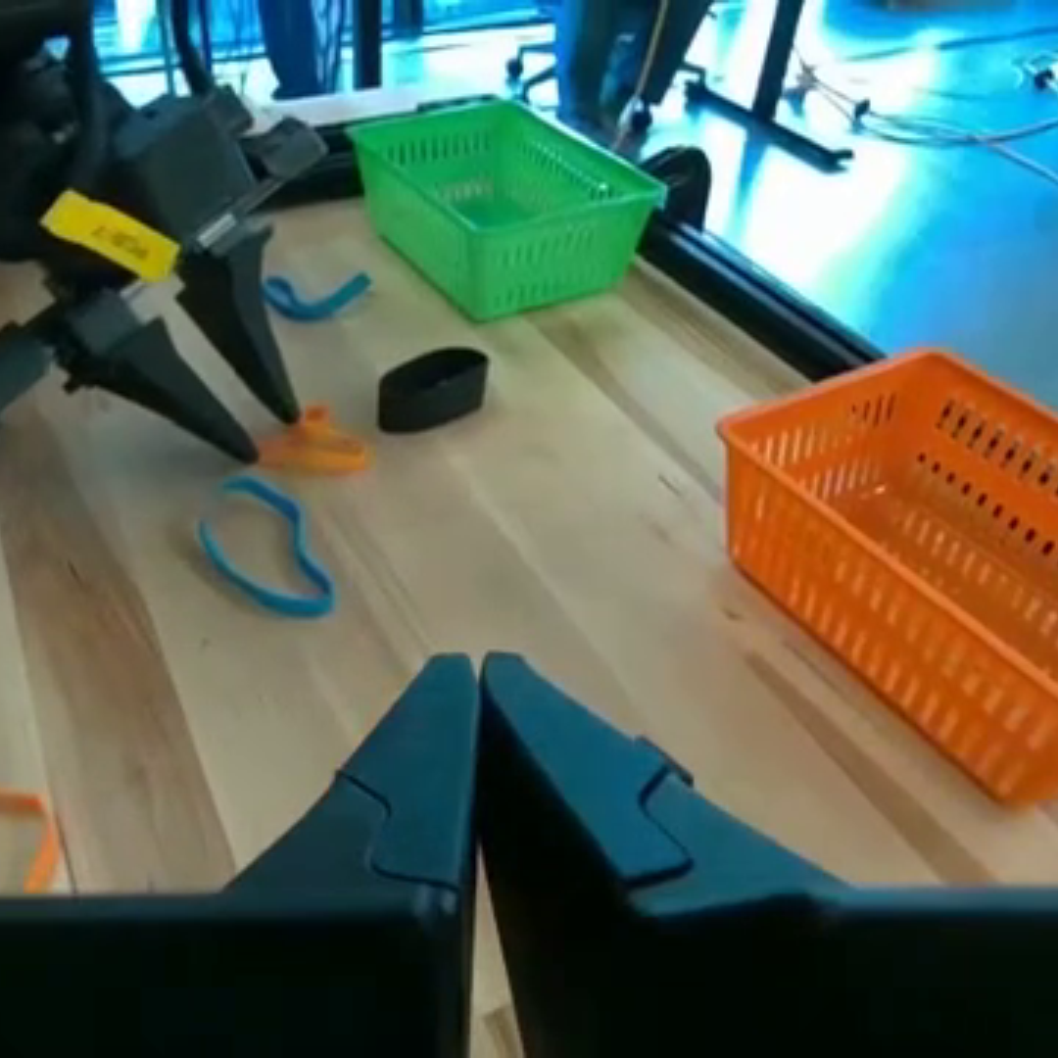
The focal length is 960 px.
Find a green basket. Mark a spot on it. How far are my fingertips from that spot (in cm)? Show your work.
Where the fingertips would meet: pixel (486, 693), depth ≈ 10.9 cm
Green basket: pixel (515, 177), depth ≈ 57.5 cm
Ahead = object depth - fingertip depth = 57.5 - 10.9 = 46.6 cm
Right of the fingertips ≈ 6.3 cm
Down from the fingertips ≈ -23.1 cm
Straight-line distance = √(ahead² + right² + down²) = √(46.6² + 6.3² + (-23.1)²) = 52.4 cm
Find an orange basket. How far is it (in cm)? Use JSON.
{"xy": [1044, 598], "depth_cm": 33.7}
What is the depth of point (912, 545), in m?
0.36
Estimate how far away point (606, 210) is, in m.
0.46
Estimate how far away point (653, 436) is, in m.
0.41
